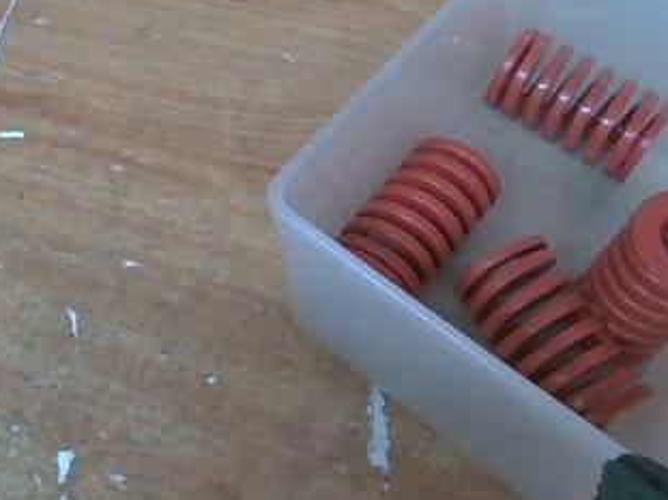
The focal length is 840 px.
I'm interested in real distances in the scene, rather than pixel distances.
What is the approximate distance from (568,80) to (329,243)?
4.96 inches

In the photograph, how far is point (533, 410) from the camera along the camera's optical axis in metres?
0.186

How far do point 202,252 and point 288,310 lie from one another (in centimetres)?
3.4

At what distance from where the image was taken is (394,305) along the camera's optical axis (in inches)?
7.55

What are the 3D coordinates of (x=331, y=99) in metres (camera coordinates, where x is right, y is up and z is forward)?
(-0.001, 0.054, 0.301)

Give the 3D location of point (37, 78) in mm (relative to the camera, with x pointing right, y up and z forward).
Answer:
(-109, 63, 292)

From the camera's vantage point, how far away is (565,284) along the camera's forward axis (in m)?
0.242

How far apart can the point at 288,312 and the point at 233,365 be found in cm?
2.5

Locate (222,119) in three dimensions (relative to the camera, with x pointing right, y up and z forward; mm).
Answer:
(-40, 46, 293)

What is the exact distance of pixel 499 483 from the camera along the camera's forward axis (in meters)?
0.245

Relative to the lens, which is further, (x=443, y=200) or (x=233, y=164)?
(x=233, y=164)

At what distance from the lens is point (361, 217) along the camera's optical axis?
0.808 feet

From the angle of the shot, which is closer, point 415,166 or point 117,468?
point 117,468

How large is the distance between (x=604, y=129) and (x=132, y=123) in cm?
15.4

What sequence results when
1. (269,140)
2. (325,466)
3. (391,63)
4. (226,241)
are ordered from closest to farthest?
1. (391,63)
2. (325,466)
3. (226,241)
4. (269,140)

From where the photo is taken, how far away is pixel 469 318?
0.862 ft

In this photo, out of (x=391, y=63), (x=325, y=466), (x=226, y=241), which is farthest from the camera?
(x=226, y=241)

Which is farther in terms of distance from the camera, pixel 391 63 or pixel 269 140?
pixel 269 140

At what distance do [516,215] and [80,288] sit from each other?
0.466ft

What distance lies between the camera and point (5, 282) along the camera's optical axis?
0.834 ft

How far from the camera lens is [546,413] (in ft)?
0.599

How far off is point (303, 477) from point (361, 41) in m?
0.162

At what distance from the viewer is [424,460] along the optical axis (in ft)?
0.803
